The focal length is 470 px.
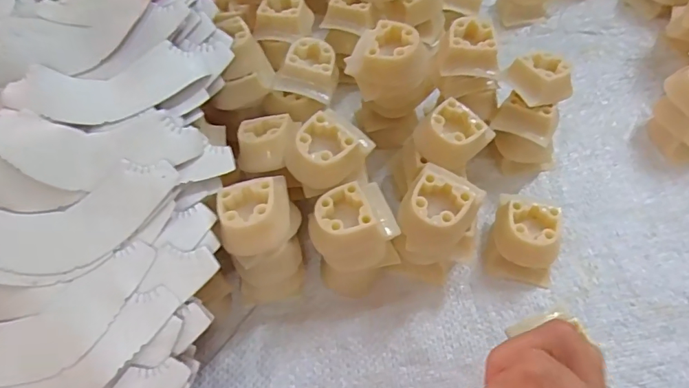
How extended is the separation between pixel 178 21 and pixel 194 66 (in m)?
0.03

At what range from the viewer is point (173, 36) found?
271 millimetres

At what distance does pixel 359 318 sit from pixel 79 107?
19.7 centimetres

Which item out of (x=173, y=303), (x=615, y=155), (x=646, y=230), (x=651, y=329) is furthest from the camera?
(x=615, y=155)

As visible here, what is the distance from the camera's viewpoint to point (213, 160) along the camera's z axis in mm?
262

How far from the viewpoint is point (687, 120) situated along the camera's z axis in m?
0.31

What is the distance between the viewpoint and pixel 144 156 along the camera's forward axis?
0.795 feet

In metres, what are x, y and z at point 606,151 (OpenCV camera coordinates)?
(0.188, -0.031, 0.337)

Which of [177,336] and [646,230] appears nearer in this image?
[177,336]

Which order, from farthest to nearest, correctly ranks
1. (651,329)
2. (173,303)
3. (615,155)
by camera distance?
(615,155) > (651,329) > (173,303)

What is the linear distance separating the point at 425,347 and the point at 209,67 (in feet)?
0.68

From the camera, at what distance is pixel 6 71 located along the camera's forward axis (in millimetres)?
270

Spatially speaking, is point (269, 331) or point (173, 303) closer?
point (173, 303)

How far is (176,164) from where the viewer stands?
0.25m

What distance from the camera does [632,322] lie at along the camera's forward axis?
272 millimetres

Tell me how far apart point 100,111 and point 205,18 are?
0.273 feet

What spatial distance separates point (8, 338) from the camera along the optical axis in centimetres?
23.3

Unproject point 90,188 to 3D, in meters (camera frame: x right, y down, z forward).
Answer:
(-0.131, -0.003, 0.242)

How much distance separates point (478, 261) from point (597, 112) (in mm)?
161

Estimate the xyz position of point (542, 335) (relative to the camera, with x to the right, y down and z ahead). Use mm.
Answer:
(74, 53, 177)

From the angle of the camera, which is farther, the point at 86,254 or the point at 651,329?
the point at 651,329

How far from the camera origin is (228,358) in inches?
10.86

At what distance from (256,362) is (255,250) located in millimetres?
73
